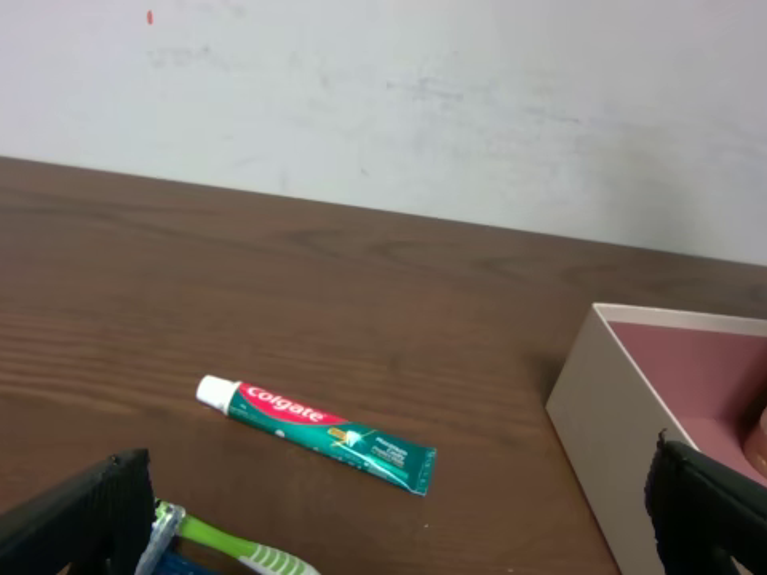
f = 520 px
### Imagine showing someone this image flipped left-to-right; which object would they see farther left, the green toothbrush near (229, 543) or the tube near (349, 441)?
the tube

### In a horizontally flipped, selfie-style version of this photo, is the green toothbrush near (229, 543) on the left or right?
right

